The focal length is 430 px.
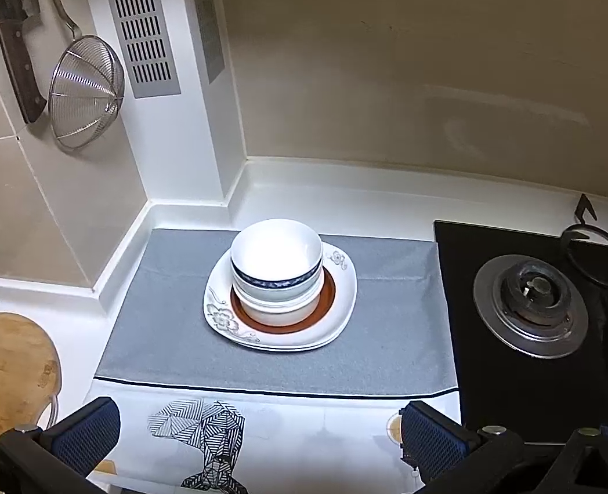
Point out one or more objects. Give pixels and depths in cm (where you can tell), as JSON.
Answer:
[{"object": "grey woven mat", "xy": [388, 330], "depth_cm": 58.4}, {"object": "printed white cloth", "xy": [283, 446], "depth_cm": 46.5}, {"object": "wire-mesh strainer", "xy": [86, 93]}, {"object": "tabletop", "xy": [382, 197], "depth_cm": 81.3}, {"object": "glossy white plate", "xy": [339, 307], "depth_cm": 59.4}]

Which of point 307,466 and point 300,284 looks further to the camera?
point 300,284

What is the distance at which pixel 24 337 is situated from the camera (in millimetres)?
573

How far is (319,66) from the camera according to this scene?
27.25 inches

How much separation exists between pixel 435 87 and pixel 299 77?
0.754ft

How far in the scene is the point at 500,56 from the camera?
621 mm

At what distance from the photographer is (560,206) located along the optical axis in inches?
29.97

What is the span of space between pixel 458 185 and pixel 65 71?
674 mm

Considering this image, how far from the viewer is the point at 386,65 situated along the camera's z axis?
2.208 ft

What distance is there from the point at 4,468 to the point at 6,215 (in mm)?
565

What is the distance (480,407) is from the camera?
49.2 cm

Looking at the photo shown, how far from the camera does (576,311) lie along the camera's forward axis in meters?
0.593

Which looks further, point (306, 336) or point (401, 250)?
point (401, 250)

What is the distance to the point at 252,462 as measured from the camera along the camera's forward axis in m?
0.446

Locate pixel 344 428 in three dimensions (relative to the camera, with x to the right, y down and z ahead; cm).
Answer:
(5.1, 21.2, 48.3)

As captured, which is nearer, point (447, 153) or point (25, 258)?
point (25, 258)

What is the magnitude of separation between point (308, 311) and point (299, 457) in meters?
0.194

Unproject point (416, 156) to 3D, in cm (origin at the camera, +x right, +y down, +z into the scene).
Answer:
(20.9, -16.9, 78.2)
